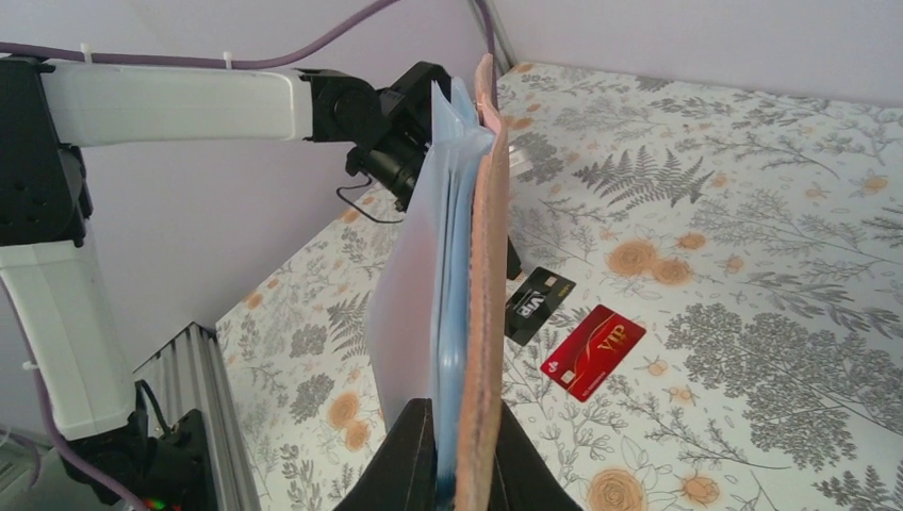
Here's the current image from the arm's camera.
(1) To turn away from the red card at (x=603, y=340), should the wrist camera pan right or left?
Solution: left
(2) Viewed in portrait after a clockwise quarter-turn, does the red card at (x=603, y=340) lie toward the bottom or top?
Solution: bottom
